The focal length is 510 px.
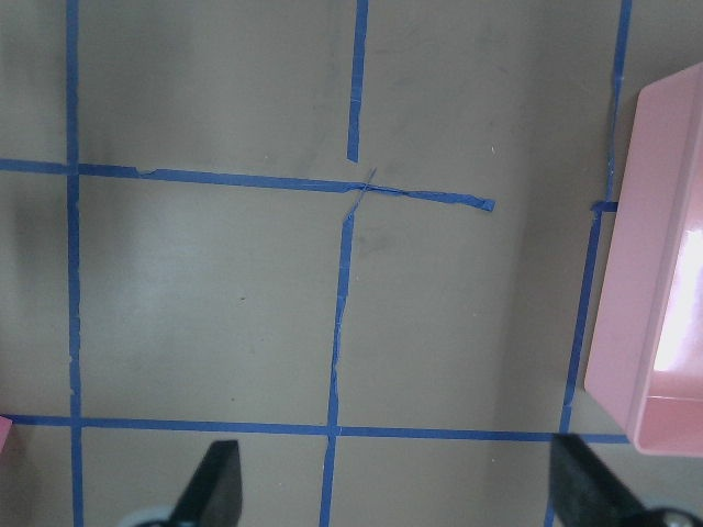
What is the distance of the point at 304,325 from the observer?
482 millimetres

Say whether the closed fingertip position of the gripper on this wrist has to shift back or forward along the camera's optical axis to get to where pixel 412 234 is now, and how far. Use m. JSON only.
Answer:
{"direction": "forward", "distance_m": 0.313}

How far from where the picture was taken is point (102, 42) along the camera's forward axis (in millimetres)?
426

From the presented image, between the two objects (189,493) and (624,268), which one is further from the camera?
(624,268)

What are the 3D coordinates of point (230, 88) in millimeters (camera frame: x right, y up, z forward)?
(-106, 153, 440)

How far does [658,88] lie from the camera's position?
0.435m

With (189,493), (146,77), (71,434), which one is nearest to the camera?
(189,493)

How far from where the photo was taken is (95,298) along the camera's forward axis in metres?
0.463

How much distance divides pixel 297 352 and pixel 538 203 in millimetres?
267

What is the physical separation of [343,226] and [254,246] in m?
0.083

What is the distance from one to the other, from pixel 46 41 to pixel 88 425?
345mm

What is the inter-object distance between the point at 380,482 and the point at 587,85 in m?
0.429

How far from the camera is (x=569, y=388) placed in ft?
1.683

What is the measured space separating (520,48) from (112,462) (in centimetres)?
54.1

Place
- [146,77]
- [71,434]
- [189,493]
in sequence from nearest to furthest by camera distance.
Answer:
[189,493] → [146,77] → [71,434]

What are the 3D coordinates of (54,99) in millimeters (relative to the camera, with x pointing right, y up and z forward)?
(-253, 141, 431)

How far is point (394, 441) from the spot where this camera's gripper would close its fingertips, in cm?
37.0

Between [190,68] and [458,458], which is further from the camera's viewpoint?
[458,458]

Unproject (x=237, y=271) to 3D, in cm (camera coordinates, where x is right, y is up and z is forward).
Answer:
(-10.6, -0.6, 46.8)

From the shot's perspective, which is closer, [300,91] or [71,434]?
[300,91]

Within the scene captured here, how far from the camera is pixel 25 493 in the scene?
0.492m

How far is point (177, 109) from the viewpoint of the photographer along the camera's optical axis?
440 mm

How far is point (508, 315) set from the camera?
1.622 ft

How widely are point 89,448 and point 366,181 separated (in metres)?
0.366

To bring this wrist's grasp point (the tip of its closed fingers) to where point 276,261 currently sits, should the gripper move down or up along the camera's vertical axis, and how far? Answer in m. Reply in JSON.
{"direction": "up", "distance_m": 0.061}

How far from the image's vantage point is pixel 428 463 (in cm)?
51.7

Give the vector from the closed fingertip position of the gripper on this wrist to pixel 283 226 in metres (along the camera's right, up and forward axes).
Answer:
(-0.075, 0.093, 0.304)
